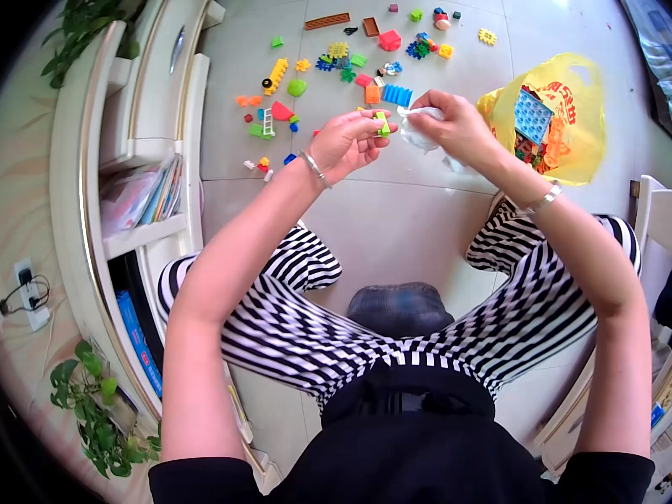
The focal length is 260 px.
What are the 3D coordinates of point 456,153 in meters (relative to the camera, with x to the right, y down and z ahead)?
(0.124, -0.105, 0.235)

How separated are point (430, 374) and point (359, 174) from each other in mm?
496

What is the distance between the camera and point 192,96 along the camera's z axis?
55.1 cm

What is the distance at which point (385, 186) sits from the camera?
0.640 metres

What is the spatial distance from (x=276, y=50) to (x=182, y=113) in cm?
31.9

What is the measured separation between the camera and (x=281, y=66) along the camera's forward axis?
1.784ft

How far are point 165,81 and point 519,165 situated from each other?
0.754m

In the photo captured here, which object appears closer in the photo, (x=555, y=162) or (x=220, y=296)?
(x=220, y=296)

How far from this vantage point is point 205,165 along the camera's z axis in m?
0.716

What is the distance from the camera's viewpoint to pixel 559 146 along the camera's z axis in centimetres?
40.4

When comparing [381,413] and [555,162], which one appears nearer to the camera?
[381,413]

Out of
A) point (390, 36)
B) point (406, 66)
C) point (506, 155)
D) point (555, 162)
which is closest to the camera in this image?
point (506, 155)

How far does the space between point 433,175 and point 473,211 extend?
14.7 centimetres

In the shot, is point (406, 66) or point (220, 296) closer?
point (220, 296)

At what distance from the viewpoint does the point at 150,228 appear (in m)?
0.515

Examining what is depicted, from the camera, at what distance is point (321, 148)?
0.913 feet

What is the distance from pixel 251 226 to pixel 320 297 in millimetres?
499

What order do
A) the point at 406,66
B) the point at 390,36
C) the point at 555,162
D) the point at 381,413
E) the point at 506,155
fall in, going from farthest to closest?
the point at 406,66, the point at 390,36, the point at 555,162, the point at 381,413, the point at 506,155

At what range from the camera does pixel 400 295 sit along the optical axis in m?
0.617

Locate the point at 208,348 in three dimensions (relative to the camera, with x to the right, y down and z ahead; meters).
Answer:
(-0.126, 0.092, 0.218)

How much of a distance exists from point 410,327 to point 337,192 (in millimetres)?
376

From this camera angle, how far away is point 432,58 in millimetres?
503

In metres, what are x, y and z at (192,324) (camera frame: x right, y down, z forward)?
(-0.141, 0.068, 0.216)
